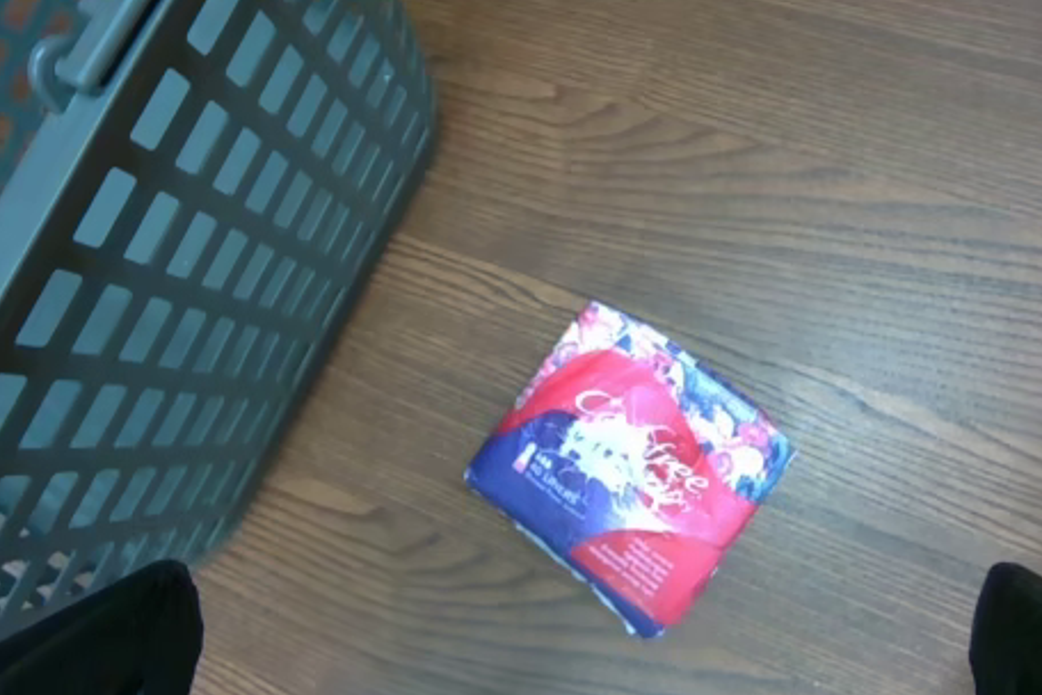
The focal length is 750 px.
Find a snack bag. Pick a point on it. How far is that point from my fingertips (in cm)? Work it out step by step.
Where the fingertips would meet: at (566, 605), depth ≈ 9.5 cm
Snack bag: at (629, 465), depth ≈ 36.9 cm
Ahead = object depth - fingertip depth = 36.9 - 9.5 = 27.4 cm
Right of the fingertips ≈ 2.9 cm
Down from the fingertips ≈ 2.7 cm
Distance = √(ahead² + right² + down²) = √(27.4² + 2.9² + 2.7²) = 27.7 cm
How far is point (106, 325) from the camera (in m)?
0.260
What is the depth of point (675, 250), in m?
0.445
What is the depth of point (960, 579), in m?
0.393
